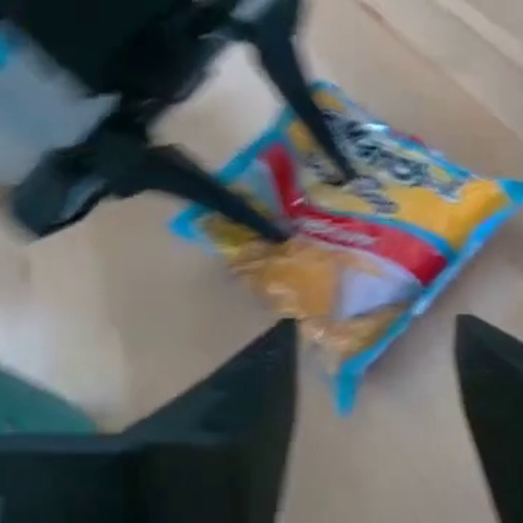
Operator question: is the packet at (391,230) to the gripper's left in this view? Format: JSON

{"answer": false}

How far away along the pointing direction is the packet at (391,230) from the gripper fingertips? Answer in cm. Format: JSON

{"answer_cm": 10.6}

